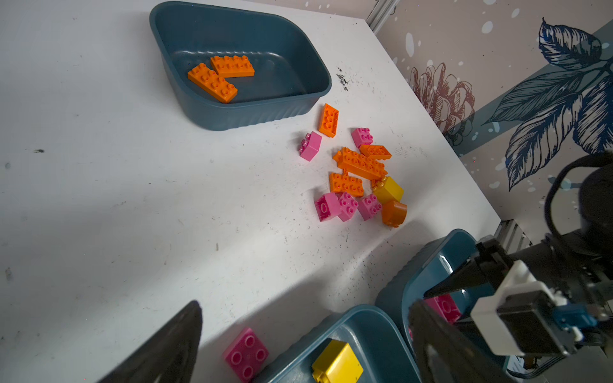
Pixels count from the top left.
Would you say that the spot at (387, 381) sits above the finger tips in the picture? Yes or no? No.
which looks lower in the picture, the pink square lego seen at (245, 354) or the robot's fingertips In the picture, the pink square lego seen at (245, 354) appears lower than the robot's fingertips.
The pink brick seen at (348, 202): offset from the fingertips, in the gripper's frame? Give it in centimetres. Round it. The fingertips will meet the pink brick seen at (348, 202) after a gripper-frame move of 7 cm to the right, 9 cm down and 23 cm forward.
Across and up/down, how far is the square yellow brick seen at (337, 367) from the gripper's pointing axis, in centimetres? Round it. Aligning the claw with the square yellow brick seen at (337, 367) in gripper coordinates takes 3 cm to the right and 17 cm down.
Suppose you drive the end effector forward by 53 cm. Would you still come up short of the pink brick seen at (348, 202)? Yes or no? no
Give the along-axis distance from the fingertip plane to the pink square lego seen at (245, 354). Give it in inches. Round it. Looking down the gripper's axis, the fingertips are behind the pink square lego seen at (245, 354) by 2 in.
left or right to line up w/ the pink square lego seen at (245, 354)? With the gripper as reference, the pink square lego seen at (245, 354) sits to the left.
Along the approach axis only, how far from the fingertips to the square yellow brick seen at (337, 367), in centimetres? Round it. To be level with the square yellow brick seen at (337, 367), the gripper must still advance 6 cm.
